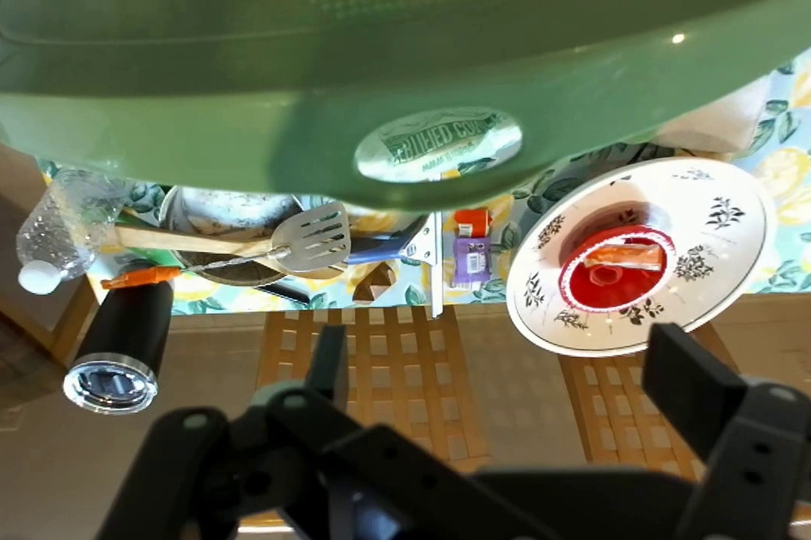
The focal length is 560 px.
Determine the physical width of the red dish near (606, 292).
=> 15 centimeters
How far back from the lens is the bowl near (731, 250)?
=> 72 centimeters
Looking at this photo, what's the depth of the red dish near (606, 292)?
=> 75 centimeters
